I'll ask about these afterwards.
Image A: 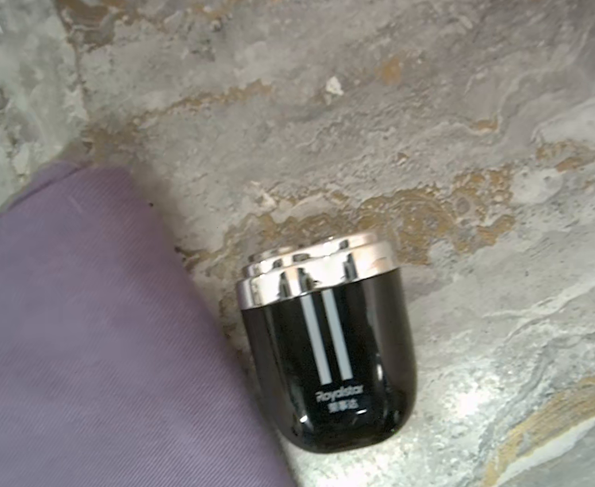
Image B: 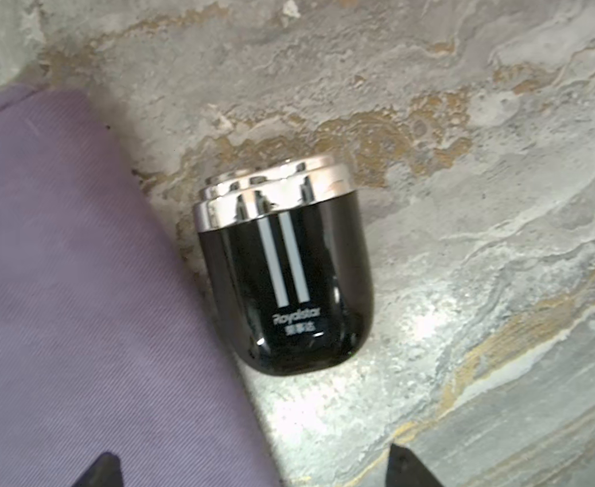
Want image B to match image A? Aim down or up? up
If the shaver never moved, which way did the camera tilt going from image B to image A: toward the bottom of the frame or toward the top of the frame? toward the top of the frame
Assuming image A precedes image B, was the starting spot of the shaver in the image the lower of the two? yes
